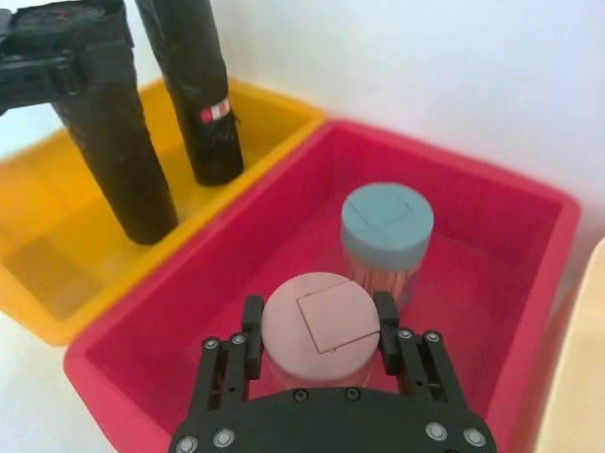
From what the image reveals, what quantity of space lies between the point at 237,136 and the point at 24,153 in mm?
160

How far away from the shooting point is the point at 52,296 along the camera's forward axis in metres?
0.27

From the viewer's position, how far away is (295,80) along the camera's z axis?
313 mm

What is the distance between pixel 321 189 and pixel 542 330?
0.588ft

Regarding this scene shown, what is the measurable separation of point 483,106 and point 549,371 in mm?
162

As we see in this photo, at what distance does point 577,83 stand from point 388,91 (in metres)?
0.11

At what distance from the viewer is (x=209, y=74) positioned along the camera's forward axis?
273 mm

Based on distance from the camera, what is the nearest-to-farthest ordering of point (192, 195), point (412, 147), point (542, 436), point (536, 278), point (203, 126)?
point (542, 436) → point (536, 278) → point (412, 147) → point (203, 126) → point (192, 195)

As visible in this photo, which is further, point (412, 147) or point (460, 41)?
point (412, 147)

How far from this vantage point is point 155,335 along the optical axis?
21.0 cm

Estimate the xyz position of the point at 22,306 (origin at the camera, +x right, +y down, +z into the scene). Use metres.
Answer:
(-0.142, 0.041, 0.193)

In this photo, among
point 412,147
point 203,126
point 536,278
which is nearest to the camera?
point 536,278

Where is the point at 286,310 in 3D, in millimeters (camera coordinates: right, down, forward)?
(-6, 34, 156)

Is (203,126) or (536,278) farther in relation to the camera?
(203,126)

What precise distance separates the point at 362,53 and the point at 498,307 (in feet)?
0.64

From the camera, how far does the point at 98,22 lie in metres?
0.18

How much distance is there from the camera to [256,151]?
354mm

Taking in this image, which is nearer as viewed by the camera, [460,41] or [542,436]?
[542,436]

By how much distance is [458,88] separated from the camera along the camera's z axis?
0.799ft

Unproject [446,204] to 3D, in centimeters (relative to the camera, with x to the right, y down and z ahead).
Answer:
(10.1, -1.6, 26.7)

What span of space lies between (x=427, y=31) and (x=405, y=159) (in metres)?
0.08

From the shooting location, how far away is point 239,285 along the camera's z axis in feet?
0.85

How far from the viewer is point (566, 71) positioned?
20.3 centimetres
